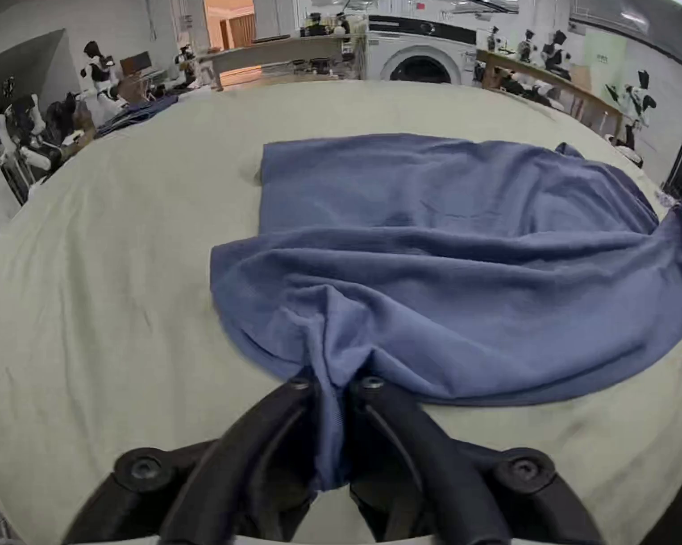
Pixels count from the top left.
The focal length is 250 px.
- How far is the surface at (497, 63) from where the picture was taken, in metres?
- Approx. 0.860 metres.
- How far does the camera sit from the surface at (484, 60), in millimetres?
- Approx. 877 millimetres.
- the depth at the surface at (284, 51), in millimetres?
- Approx. 928 millimetres.
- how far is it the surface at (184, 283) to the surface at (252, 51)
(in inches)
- Approx. 54.1 inches.
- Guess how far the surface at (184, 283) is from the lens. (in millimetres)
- Approx. 163 millimetres.
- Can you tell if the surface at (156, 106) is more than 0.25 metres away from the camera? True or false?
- True.
